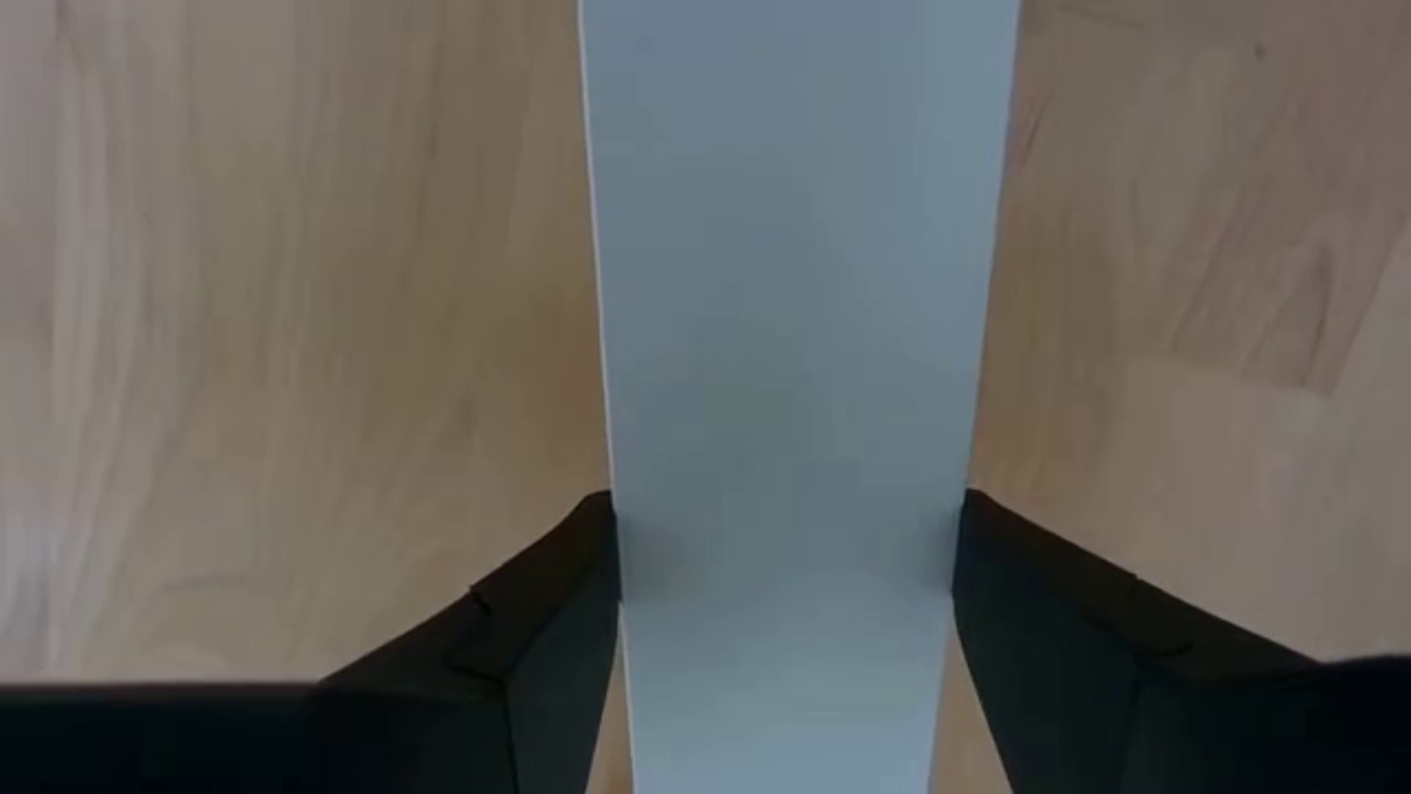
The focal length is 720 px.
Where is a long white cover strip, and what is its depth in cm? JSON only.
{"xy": [796, 117], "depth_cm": 8.1}
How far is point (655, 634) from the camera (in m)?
0.104
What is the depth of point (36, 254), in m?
0.137
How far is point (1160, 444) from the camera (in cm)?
14.9
